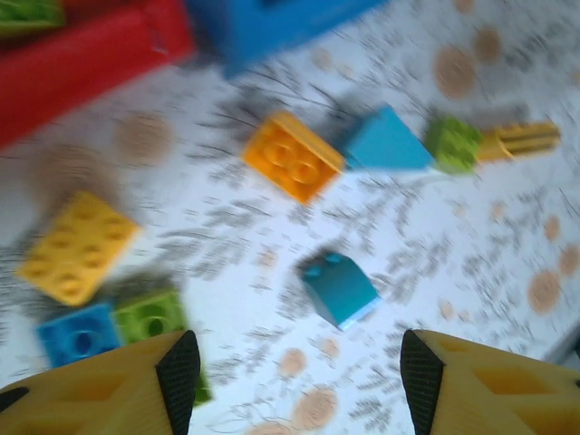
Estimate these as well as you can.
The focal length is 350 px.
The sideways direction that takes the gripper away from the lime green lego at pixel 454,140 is left.
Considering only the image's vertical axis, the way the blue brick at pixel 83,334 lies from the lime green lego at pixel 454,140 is down.
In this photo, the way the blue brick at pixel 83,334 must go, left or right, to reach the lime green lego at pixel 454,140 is right.
